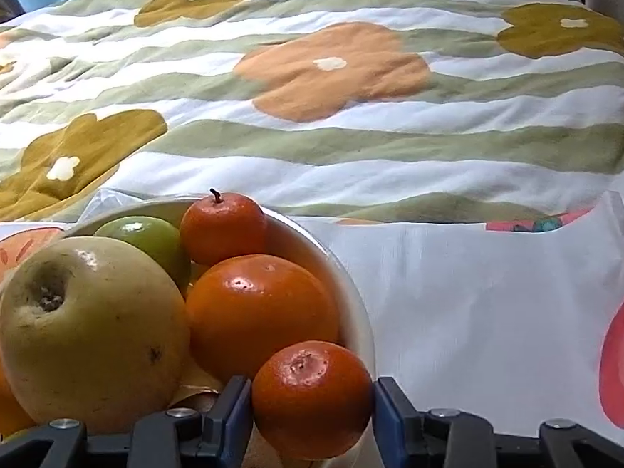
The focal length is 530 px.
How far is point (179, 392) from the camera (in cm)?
18.1
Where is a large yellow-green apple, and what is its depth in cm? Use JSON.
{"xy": [95, 325], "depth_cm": 15.3}
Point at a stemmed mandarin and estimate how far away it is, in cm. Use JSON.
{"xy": [224, 229], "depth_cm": 23.0}
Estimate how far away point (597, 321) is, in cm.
22.0
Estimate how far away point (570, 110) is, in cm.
59.5
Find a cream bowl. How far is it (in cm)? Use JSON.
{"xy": [351, 299], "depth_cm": 21.5}
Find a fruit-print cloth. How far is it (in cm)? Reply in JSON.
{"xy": [479, 310], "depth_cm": 24.5}
